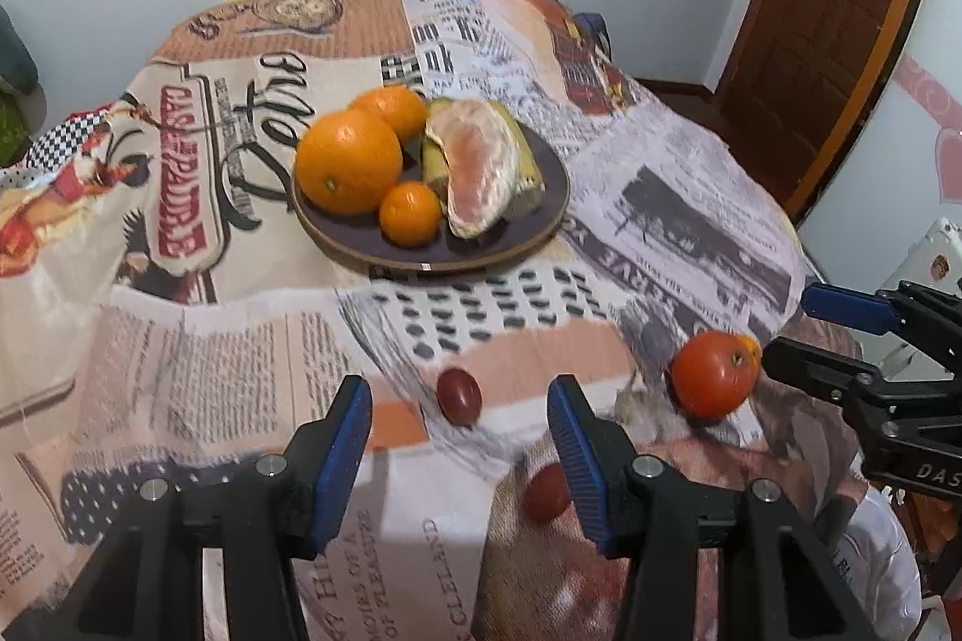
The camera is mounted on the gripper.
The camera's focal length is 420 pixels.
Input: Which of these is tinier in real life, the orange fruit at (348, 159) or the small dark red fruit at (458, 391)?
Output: the small dark red fruit
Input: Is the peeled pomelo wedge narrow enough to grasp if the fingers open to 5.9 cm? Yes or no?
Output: yes
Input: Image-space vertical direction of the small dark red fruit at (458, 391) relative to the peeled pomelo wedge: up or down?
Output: down
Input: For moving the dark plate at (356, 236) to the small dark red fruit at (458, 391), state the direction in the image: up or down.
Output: down
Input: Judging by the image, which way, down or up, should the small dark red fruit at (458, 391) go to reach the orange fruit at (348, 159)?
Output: up
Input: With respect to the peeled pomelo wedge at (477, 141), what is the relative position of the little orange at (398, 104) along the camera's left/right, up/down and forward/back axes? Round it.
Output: left by 5 cm; up by 4 cm; forward by 2 cm
